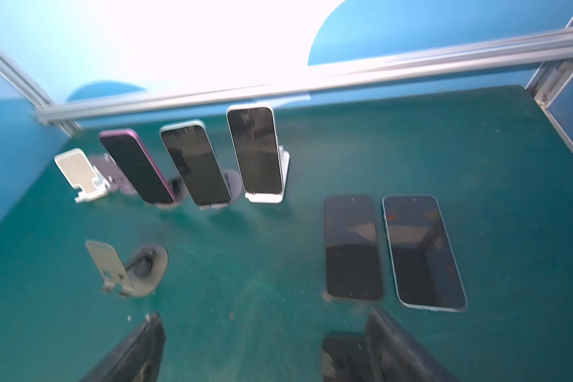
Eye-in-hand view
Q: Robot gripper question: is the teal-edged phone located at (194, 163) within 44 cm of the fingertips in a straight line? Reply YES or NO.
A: YES.
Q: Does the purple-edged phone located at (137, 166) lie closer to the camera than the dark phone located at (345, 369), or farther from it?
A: farther
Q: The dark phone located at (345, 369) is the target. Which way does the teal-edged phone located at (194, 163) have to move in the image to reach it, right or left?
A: right
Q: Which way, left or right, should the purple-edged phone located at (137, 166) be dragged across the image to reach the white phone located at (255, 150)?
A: right
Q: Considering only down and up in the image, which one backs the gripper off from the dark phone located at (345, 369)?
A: up
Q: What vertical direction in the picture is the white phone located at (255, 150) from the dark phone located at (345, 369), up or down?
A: up
